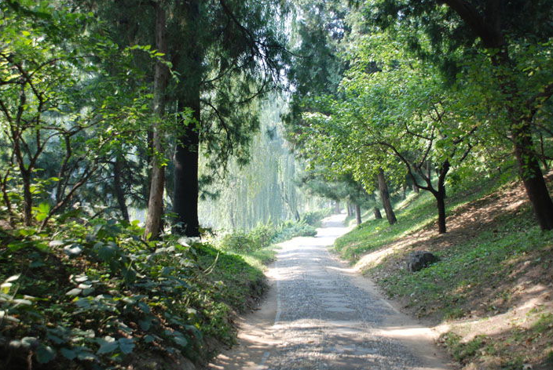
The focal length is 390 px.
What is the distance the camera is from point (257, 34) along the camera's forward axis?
1008 cm

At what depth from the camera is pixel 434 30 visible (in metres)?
9.12

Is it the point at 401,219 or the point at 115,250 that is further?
the point at 401,219

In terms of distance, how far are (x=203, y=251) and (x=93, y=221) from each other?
17.3ft

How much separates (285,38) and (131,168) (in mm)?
8811

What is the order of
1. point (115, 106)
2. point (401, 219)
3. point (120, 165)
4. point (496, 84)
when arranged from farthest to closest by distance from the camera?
point (401, 219) > point (120, 165) > point (496, 84) > point (115, 106)

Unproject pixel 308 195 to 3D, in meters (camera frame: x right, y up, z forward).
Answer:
(2.82, -0.94, 34.63)

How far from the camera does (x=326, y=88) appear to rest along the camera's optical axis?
20.3 meters

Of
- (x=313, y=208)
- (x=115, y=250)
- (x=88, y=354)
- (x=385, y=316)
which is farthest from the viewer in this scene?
(x=313, y=208)

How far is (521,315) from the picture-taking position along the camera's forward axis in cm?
538

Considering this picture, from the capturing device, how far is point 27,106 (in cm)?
441

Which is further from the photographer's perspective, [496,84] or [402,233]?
[402,233]

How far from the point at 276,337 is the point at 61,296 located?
3357mm

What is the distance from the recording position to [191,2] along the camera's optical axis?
28.2ft

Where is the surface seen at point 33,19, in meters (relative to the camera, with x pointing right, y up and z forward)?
(-2.39, 1.63, 3.83)

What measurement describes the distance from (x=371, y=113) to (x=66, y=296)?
1081cm

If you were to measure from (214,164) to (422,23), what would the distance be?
7422 mm

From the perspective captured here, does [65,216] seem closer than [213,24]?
Yes

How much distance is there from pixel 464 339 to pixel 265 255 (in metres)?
13.0

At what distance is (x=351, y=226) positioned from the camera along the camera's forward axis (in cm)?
4313

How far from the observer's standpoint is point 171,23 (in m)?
8.68

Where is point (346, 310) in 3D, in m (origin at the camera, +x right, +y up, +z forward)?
(1.37, -2.45, 7.63)

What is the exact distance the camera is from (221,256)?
38.5 ft
